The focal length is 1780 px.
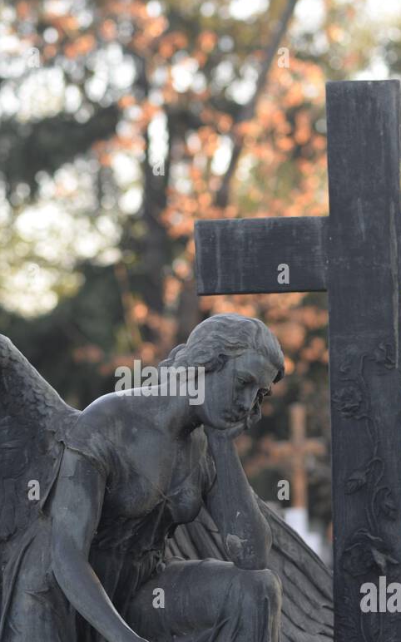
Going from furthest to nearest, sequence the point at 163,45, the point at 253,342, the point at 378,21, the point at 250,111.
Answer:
the point at 378,21
the point at 163,45
the point at 250,111
the point at 253,342

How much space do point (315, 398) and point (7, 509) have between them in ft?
51.8

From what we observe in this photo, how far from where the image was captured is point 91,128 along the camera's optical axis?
22.4m

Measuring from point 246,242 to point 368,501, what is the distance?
967mm

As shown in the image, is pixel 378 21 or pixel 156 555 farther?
pixel 378 21

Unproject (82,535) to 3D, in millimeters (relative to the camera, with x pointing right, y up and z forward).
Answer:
(-349, -637, 5235)

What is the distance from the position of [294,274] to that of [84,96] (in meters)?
16.6

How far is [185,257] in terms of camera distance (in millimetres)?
21485

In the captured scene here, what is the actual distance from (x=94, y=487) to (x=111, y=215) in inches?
716

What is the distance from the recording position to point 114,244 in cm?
2357

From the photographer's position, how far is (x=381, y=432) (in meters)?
5.96

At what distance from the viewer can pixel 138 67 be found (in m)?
21.5

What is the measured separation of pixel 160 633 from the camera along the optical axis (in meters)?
5.54

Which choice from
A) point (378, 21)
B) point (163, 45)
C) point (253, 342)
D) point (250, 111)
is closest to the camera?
point (253, 342)

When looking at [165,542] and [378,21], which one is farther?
[378,21]

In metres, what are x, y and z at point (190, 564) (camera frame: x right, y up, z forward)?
(-0.03, -0.77, 5.62)

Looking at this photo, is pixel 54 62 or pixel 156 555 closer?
pixel 156 555

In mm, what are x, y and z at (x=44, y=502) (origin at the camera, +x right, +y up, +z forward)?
(-481, -560, 5448)

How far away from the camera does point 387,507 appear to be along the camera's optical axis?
19.4 feet

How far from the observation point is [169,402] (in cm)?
540

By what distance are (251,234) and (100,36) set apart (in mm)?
15730

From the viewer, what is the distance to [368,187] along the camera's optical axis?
19.9 feet

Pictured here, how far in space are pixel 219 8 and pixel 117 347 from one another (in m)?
4.21
